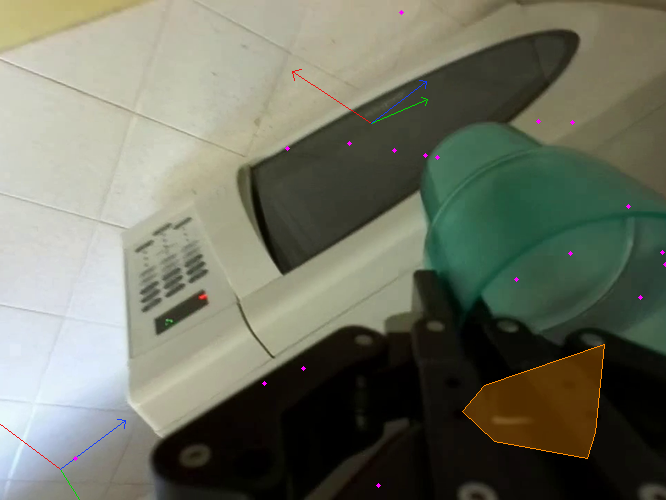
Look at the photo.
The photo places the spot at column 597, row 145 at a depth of 32.8 centimeters.
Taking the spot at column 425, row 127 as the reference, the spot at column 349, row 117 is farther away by 6.9 centimeters.
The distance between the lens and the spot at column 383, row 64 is 53.0 centimeters.
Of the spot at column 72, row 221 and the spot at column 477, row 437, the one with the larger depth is the spot at column 72, row 221.
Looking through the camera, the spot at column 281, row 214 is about 41.2 centimeters away.
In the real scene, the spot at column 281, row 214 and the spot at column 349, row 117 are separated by 12.8 centimeters, point to point.
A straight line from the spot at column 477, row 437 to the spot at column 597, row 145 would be 30.5 centimeters long.
